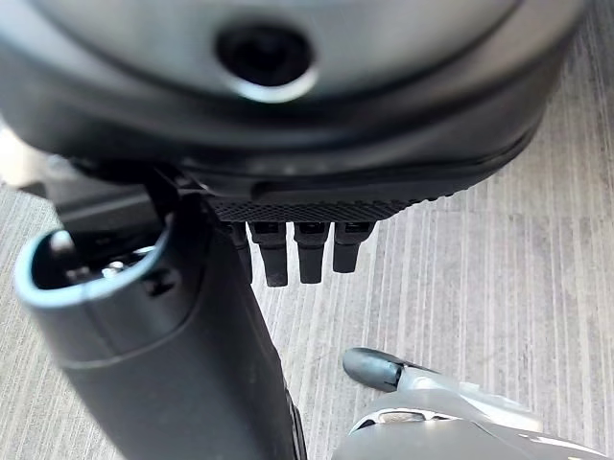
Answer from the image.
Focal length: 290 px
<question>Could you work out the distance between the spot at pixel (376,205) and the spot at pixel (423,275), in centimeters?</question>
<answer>Best guess: 57.7 cm.</answer>
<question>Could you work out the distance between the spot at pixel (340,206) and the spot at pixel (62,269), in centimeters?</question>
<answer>Best guess: 6.6 cm.</answer>
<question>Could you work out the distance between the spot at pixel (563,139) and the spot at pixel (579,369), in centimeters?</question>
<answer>Best guess: 47.7 cm.</answer>
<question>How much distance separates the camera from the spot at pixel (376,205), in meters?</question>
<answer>It's roughly 0.086 m from the lens.</answer>
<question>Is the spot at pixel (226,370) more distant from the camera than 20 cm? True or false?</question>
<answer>False</answer>
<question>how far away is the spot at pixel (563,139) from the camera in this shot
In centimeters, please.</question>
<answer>The spot at pixel (563,139) sits about 63.2 cm away.</answer>
